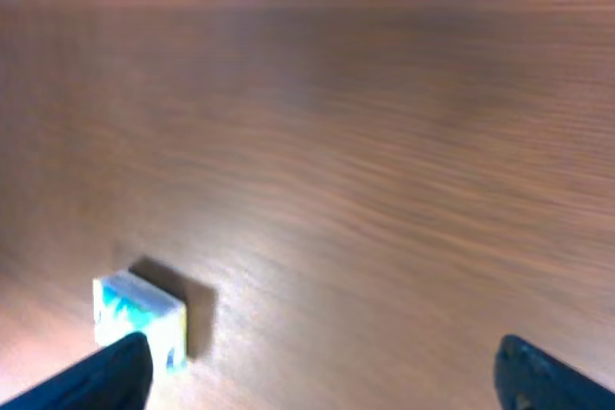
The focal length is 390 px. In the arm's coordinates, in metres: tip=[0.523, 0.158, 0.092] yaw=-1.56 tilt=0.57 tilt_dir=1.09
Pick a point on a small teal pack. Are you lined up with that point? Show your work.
Small teal pack: at (133, 308)
Spot straight below the gripper: (426, 256)
Gap right in the picture ≈ -0.185 m
Gap up in the picture ≈ -0.056 m
Picture right, in the arm's axes = (cos(yaw), sin(yaw)) = (cos(-1.56), sin(-1.56)) = (0.011, -1.000)
Picture up, in the arm's axes = (-sin(yaw), cos(yaw)) = (1.000, 0.011)
Move = gap right * picture right + gap up * picture up = -0.185 * (0.011, -1.000) + (-0.056) * (1.000, 0.011) = (-0.058, 0.184) m
Goal = tip + move = (0.523, 0.158) + (-0.058, 0.184) = (0.465, 0.342) m
Distance to move = sqrt((-0.058)^2 + 0.184^2) = 0.193 m
Lined up (within 0.02 m)? 0.193 >= 0.02, so no
